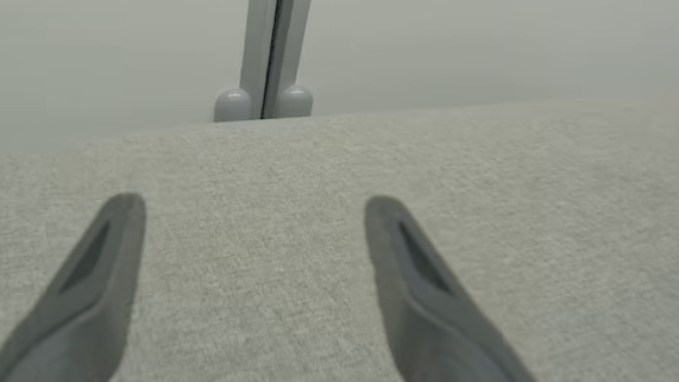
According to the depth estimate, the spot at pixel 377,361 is 172 millimetres from the camera.
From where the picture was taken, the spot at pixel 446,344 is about 77 millimetres away.
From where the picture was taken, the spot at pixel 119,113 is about 540 millimetres away.
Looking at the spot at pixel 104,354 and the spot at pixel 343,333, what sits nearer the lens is the spot at pixel 104,354.
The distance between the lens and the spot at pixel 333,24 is 594 millimetres.
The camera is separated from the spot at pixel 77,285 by 79 millimetres.
